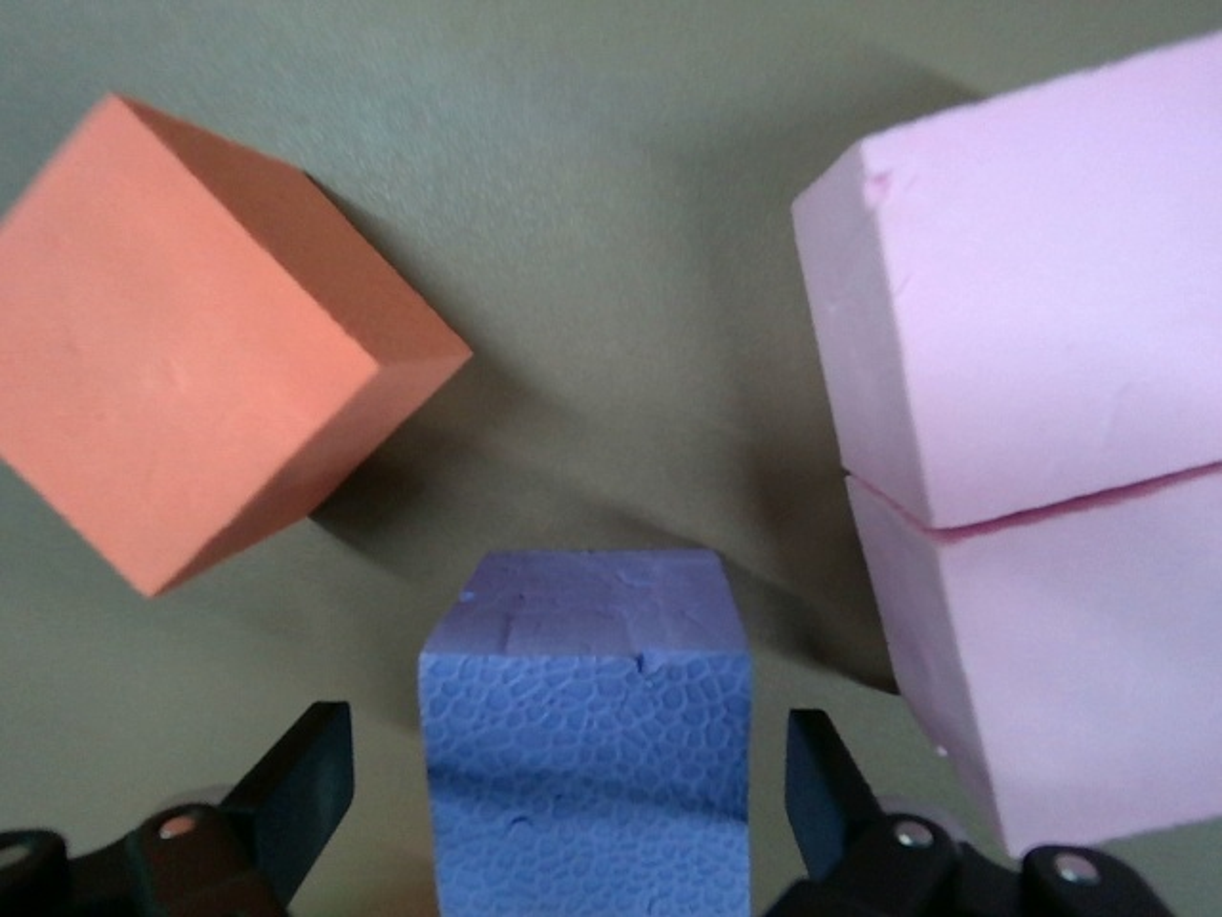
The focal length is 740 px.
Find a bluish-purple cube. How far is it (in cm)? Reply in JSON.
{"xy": [587, 677], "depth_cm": 12.9}
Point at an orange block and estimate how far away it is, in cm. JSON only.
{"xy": [214, 348], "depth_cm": 12.1}
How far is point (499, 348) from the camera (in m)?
0.179
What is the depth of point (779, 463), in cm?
18.1
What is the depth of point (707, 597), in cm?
15.3
